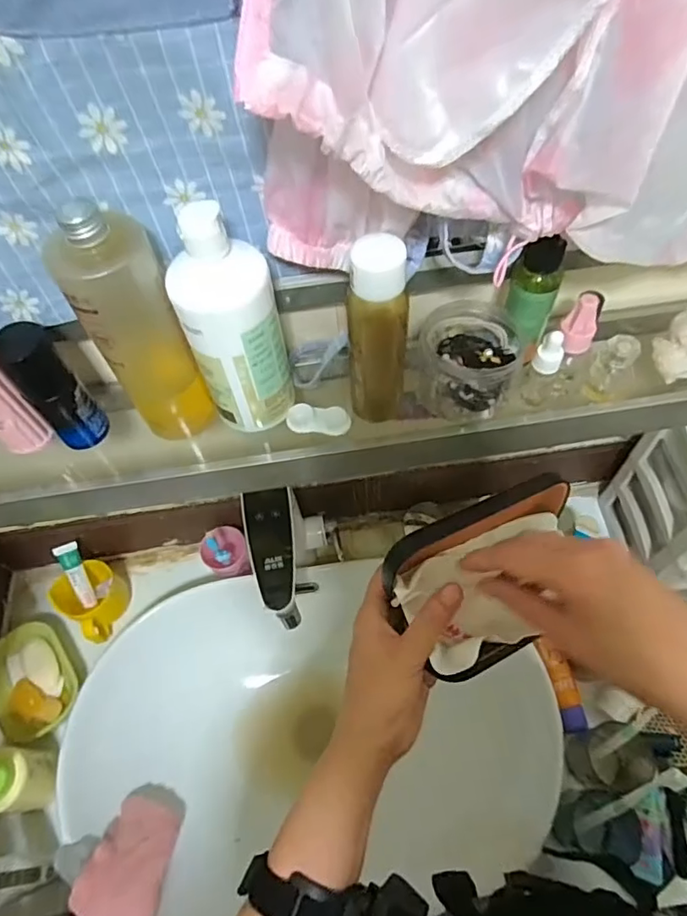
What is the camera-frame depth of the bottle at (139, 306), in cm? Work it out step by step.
Edges: (67, 203), (205, 430)
True size across the line of sight: about 19.9 cm
Size in pixels = sqrt((205 - 67)^2 + (430 - 203)^2) = 266 px
Focal length: about 540 px
Distance from the camera = focal length * true size / size in pixels = 540 * 19.9 / 266 = 40.4 cm
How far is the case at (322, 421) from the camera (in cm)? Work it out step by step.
Edges: (285, 417), (351, 422)
True size across the line of sight: about 5.7 cm
Size in pixels = sqrt((351 - 285)^2 + (422 - 417)^2) = 66 px
Distance from the camera = focal length * true size / size in pixels = 540 * 5.7 / 66 = 46.6 cm
